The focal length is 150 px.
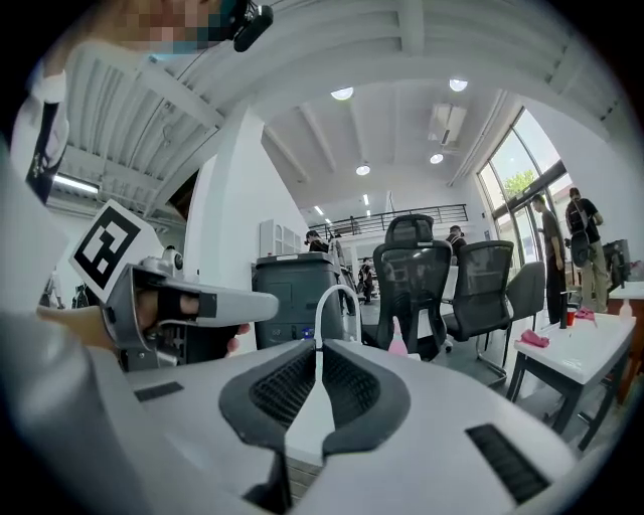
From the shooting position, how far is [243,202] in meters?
0.83

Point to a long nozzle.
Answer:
[398,344]

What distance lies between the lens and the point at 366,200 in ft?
18.28

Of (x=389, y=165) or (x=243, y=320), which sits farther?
(x=389, y=165)

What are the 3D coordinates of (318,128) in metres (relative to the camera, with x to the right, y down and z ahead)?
(-0.132, -3.831, 3.548)

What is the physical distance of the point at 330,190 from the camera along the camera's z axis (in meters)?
5.50

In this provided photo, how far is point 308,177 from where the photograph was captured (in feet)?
17.82

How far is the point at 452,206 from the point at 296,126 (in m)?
6.24

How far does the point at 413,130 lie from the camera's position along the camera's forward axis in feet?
10.93

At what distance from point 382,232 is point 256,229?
4.30 metres

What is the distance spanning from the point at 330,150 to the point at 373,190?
2.14 meters

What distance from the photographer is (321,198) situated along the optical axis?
18.435 ft

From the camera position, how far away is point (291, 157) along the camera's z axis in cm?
446.3

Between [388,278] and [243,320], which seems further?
[388,278]

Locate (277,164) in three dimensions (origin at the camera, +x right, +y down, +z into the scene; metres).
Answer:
(-1.604, -3.401, 4.682)

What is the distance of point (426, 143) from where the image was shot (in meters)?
3.67

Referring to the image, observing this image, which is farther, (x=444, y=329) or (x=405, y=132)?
(x=405, y=132)

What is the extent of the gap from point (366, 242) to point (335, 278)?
4.47 meters
